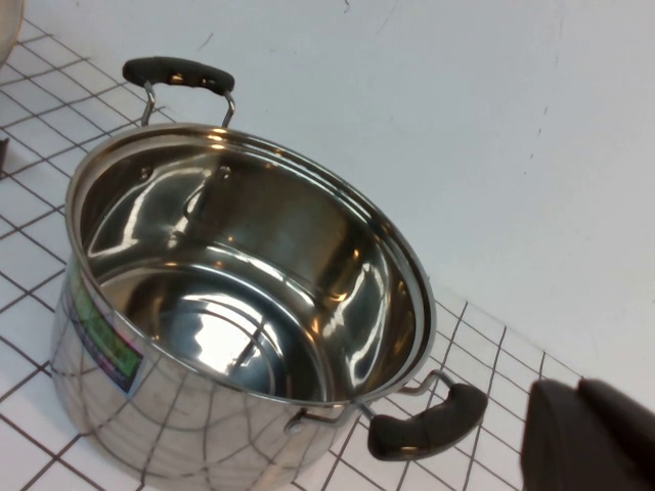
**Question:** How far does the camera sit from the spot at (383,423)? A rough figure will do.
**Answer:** 27 centimeters

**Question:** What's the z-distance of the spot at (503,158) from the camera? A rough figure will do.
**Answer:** 58 centimeters

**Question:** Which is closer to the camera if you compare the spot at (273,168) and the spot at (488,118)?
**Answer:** The spot at (273,168)

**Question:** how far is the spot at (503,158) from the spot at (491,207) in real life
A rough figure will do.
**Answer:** 5 centimeters

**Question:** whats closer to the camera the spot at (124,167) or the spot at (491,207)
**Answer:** The spot at (124,167)

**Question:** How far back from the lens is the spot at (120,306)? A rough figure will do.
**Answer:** 43 centimeters

